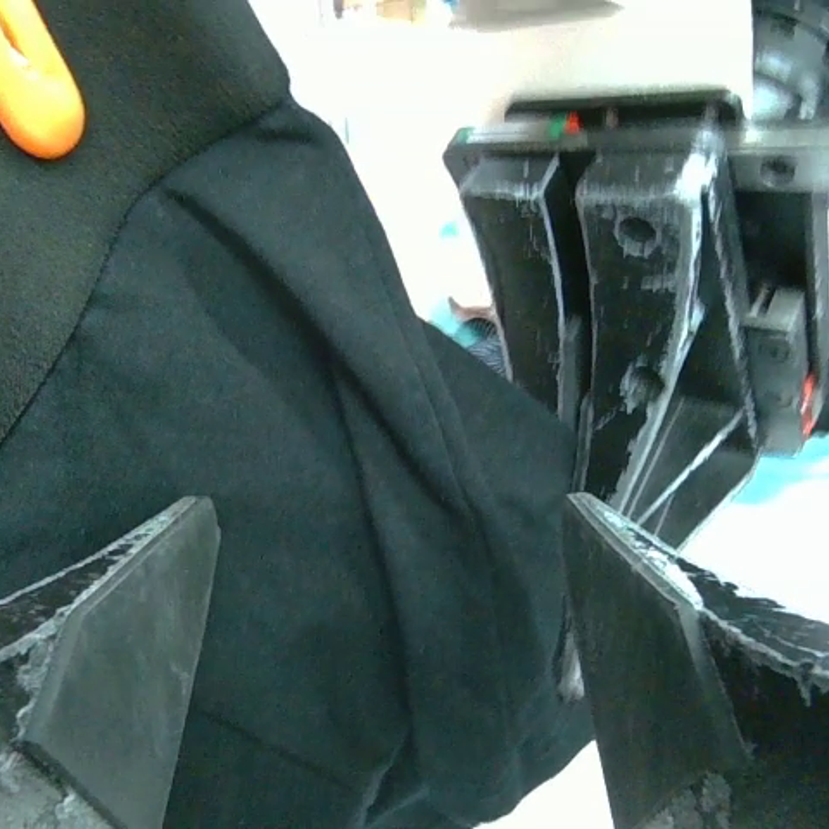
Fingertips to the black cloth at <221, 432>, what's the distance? 3.6 centimeters, roughly.
